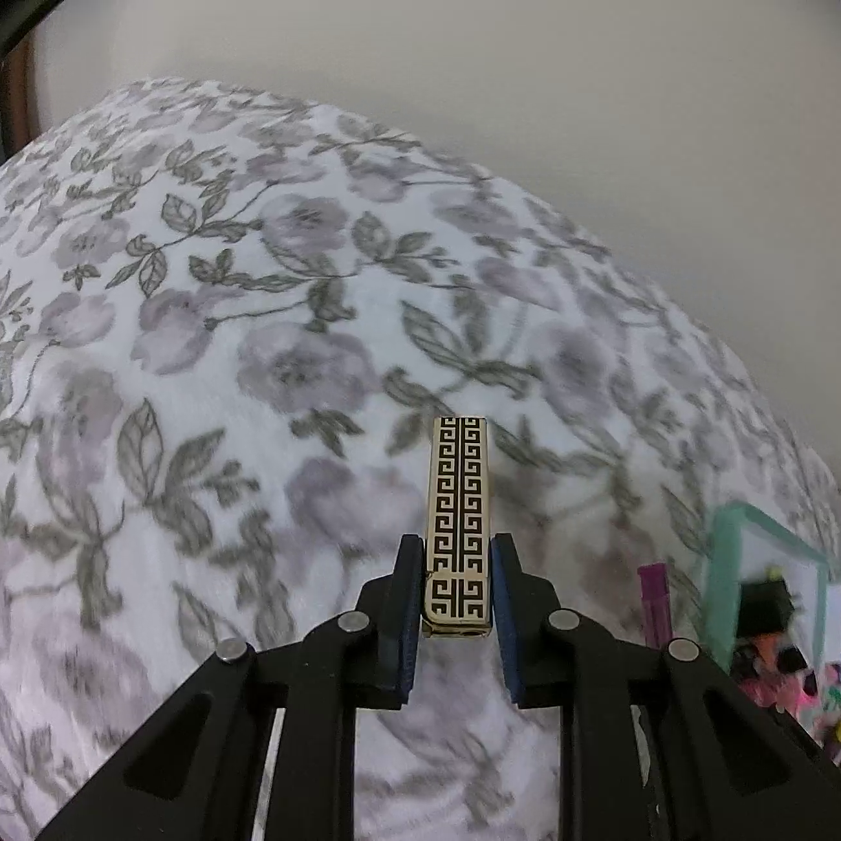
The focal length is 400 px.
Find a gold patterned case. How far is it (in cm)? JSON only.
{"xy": [455, 609], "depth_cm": 10.8}
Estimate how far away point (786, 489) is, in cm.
33.1
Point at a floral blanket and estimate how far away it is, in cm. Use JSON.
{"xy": [214, 310], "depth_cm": 18.4}
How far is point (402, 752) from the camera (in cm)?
14.2
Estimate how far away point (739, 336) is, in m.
0.364
